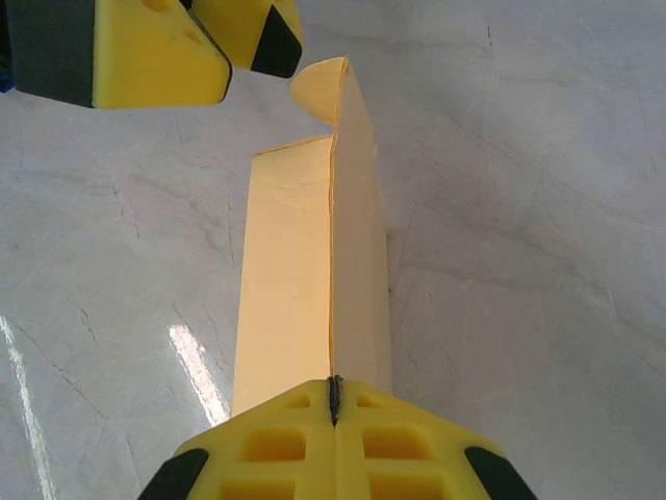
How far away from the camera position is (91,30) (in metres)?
0.11

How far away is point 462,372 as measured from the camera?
0.707 ft

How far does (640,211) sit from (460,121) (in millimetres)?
116

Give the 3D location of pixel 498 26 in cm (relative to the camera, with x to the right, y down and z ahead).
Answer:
(12.2, -16.0, 28.9)

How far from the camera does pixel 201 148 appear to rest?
32.2 cm

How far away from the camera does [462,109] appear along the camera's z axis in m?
0.27

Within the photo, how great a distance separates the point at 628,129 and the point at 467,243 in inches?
4.56

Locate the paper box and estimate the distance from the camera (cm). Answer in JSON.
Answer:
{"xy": [312, 270], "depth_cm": 14.2}

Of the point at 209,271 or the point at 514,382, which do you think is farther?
the point at 209,271

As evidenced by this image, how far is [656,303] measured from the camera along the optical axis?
0.20m

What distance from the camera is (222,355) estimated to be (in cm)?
25.5

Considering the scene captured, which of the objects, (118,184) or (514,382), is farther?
(118,184)

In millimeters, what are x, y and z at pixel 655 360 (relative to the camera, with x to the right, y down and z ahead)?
(157, 53, 195)

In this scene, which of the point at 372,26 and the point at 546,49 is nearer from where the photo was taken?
the point at 546,49

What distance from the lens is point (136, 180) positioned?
1.078 ft

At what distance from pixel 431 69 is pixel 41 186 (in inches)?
13.45

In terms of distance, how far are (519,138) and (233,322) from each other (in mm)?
214

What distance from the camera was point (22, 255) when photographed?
0.33 metres
